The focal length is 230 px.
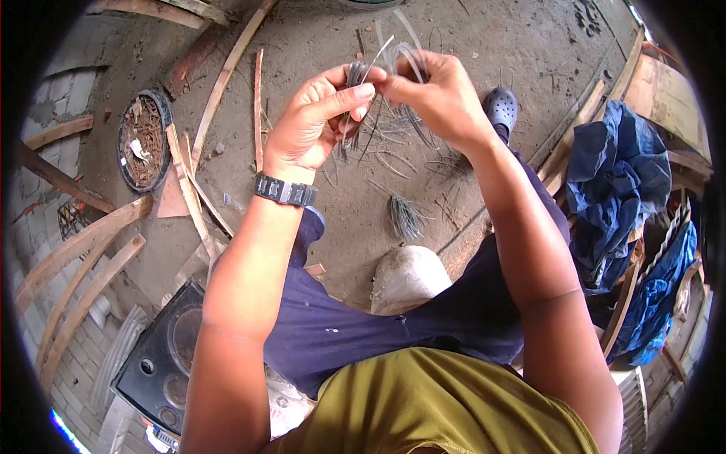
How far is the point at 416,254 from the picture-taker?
78.7 centimetres

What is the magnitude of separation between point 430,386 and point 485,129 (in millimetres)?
279

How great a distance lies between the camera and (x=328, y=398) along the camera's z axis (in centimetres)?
22.6

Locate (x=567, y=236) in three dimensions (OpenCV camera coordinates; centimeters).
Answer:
(34.4, 0.8, 28.2)

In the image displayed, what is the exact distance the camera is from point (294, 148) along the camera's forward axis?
0.215 meters

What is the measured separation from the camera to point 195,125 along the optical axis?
0.657 metres

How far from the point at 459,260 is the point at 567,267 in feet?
2.255

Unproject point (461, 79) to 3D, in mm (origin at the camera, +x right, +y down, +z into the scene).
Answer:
(93, -146, 172)

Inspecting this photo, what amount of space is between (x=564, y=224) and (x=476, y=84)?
58.6 cm

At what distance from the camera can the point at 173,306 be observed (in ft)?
2.566

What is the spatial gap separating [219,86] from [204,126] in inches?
6.41

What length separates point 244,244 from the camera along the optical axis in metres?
0.233

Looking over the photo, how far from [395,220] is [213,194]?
0.716 metres

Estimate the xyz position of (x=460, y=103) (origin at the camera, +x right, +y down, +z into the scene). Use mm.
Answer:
(89, -119, 178)

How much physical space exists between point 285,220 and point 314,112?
0.121 meters

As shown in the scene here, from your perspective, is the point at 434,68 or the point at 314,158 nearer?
the point at 434,68

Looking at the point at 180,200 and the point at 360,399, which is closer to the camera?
the point at 360,399

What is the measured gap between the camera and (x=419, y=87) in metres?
0.180

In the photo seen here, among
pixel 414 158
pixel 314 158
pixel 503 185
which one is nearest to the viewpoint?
pixel 503 185

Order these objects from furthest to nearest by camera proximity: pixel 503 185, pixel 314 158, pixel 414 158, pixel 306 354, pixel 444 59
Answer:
pixel 414 158 > pixel 306 354 > pixel 314 158 > pixel 503 185 > pixel 444 59

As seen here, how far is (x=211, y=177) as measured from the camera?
0.754m

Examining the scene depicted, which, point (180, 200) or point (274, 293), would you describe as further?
point (180, 200)

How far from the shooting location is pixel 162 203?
31.06 inches
